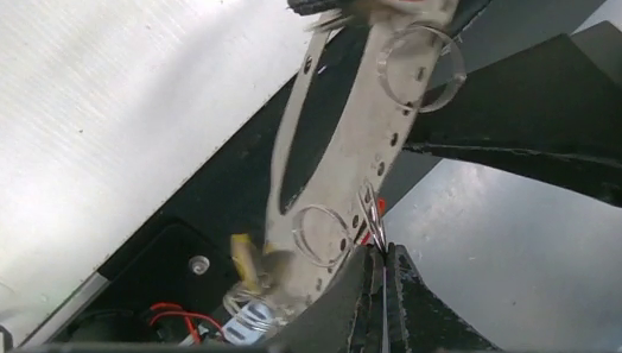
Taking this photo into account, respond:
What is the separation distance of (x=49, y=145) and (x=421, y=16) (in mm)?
290

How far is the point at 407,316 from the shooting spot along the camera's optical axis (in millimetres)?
87

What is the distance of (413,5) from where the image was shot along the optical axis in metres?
0.122

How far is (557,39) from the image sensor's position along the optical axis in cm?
14.0

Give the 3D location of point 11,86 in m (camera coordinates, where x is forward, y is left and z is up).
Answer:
(0.331, 0.173, 0.052)

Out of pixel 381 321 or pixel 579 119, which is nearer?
pixel 381 321

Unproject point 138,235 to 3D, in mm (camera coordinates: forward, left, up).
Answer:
(373, 116, -41)

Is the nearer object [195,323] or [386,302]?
[386,302]

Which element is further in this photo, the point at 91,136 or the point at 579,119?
the point at 91,136

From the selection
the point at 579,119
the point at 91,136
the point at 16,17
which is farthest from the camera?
the point at 91,136

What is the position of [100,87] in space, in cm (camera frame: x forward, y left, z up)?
(33.9, 12.7, 5.4)

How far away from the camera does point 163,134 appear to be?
35.5 centimetres

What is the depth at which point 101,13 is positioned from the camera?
32.7 cm

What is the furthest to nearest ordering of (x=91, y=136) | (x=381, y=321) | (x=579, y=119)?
(x=91, y=136)
(x=579, y=119)
(x=381, y=321)

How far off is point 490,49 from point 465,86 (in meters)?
0.259

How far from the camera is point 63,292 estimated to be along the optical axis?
0.376 m

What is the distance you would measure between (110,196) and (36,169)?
0.045 metres

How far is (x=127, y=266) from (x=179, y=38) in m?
0.160

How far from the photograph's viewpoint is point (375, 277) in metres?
0.111

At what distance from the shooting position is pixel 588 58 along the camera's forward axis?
127mm

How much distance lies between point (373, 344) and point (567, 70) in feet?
0.301

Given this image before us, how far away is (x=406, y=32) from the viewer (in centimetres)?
12.7

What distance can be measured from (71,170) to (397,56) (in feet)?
0.923
